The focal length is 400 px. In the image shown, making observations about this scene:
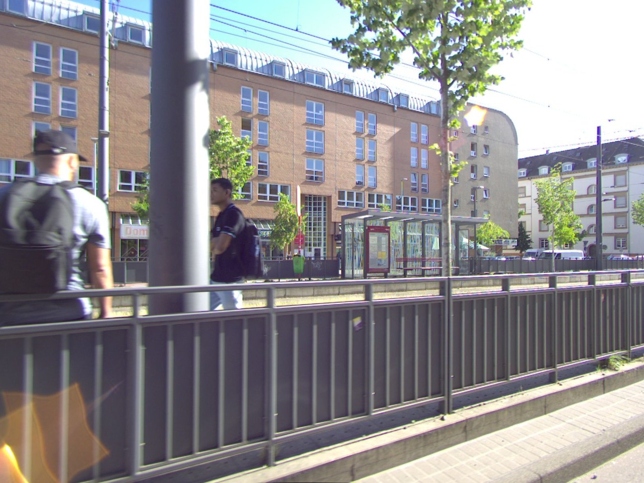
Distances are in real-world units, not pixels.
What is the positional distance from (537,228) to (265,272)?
8081cm

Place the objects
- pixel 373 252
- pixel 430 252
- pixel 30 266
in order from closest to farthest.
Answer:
pixel 30 266 < pixel 373 252 < pixel 430 252

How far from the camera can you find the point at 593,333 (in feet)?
13.6

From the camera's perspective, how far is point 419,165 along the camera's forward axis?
46.9 m

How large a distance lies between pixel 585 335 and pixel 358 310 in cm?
561

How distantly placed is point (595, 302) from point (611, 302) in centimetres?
38

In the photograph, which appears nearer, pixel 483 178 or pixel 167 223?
pixel 167 223

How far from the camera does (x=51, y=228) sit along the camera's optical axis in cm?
154

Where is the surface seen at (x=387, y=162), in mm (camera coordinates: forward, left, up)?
(44297, -7270, 8372)

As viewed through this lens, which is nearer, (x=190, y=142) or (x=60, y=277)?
(x=60, y=277)

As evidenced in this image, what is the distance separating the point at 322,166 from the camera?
40033 mm

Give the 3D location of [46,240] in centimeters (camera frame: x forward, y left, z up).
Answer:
(149, 106, 1)

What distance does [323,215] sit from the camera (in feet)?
137

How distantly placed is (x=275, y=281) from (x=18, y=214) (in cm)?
121

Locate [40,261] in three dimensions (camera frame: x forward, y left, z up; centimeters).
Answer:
(151, 110, -7)

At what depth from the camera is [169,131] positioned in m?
2.09

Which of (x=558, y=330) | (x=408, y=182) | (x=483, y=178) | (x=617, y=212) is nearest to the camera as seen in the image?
(x=558, y=330)

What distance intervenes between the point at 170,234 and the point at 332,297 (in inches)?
383

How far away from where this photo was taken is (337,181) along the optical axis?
40795 millimetres

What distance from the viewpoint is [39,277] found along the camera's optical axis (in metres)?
1.54

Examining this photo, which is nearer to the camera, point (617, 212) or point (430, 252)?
point (430, 252)

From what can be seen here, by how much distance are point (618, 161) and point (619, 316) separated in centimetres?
7509

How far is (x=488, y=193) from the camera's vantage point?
52.2 m
